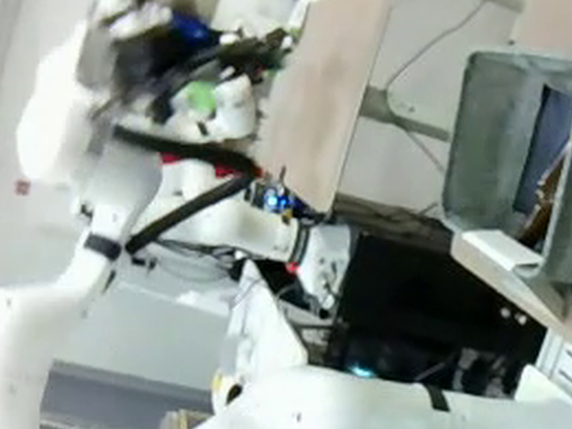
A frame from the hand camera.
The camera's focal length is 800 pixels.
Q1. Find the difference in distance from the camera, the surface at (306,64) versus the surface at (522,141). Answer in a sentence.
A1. The offset in depth of the surface at (306,64) relative to the surface at (522,141) is 5 feet.

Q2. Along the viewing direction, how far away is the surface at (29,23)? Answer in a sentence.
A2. The camera is separated from the surface at (29,23) by 19 feet.

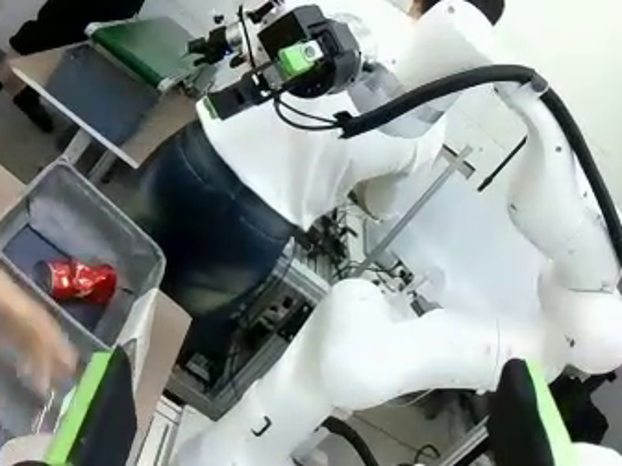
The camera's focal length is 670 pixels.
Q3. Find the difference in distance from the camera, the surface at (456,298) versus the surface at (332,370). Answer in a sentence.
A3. The offset in depth of the surface at (456,298) relative to the surface at (332,370) is 4 feet.

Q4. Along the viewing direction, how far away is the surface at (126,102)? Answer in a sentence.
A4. The camera is separated from the surface at (126,102) by 6 feet.

